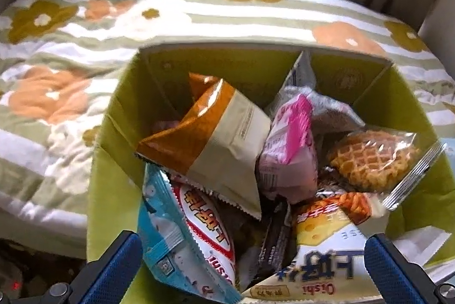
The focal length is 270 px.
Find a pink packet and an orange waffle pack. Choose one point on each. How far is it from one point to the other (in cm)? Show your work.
Pink packet: at (286, 168), depth ≈ 19.8 cm
Orange waffle pack: at (215, 147), depth ≈ 18.1 cm
Offset across the image ≈ 5.4 cm
Depth offset = 19.8 − 18.1 = 1.7 cm
Total distance = √(offset across the image² + depth offset²) = √(5.4² + 1.7²) = 5.7 cm
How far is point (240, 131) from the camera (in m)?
0.194
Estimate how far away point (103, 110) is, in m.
0.570
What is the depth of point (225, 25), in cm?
81.6
